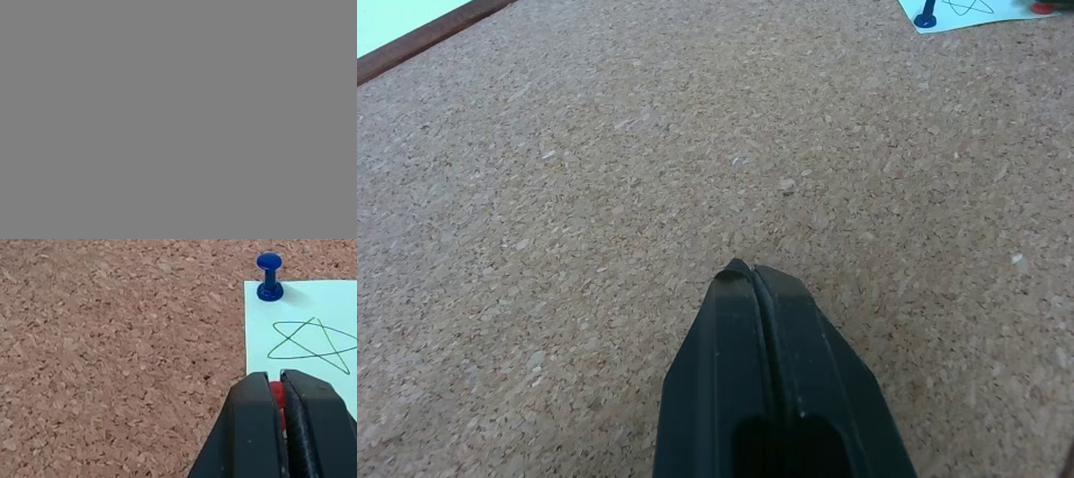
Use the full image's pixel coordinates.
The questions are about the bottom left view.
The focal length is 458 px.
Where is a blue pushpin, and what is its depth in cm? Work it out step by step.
Location: (269, 276)
Endpoints: (269, 253), (270, 301)
Apparent span = √((270 - 269)² + (301 - 253)²) = 48 px
True span ≈ 1.3 cm
Distance from the camera = focal length · true span / apparent span = 458 · 1.3 / 48 = 12.4 cm
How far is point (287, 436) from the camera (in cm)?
8.5
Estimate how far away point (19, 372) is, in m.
0.114
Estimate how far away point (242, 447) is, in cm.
6.9
